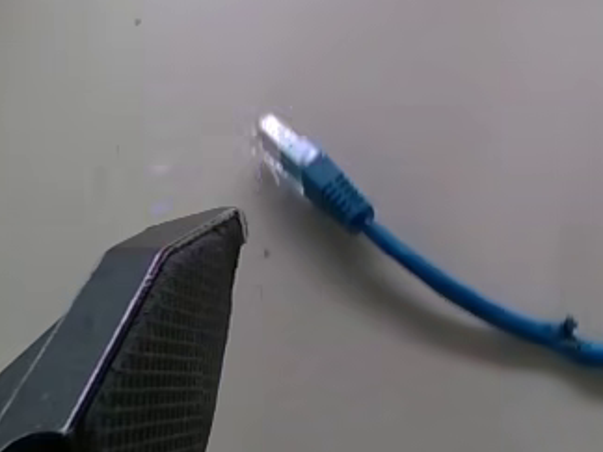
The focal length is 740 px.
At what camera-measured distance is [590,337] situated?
161 millimetres

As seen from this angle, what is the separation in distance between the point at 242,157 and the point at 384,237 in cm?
5.0

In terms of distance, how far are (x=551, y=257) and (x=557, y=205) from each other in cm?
1.5

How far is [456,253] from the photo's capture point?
0.179m

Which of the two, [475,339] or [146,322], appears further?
[475,339]

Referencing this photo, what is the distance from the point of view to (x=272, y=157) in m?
0.204

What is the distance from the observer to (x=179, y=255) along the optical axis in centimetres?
8.0

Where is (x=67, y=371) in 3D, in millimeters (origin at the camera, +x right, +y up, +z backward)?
(-20, -12, -65)

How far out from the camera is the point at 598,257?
17.0 centimetres

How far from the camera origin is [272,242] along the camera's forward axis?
19.1cm

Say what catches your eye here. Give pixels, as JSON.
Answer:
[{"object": "blue Ethernet cable", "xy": [494, 305]}]

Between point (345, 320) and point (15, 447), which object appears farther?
point (345, 320)

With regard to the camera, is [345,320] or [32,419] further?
[345,320]

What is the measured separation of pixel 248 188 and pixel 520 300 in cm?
7.7

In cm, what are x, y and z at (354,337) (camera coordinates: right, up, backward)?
(1.3, -2.6, -17.2)

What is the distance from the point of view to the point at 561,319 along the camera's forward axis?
6.49 inches

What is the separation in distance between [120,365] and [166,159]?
15.1 cm

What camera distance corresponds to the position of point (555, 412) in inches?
6.05
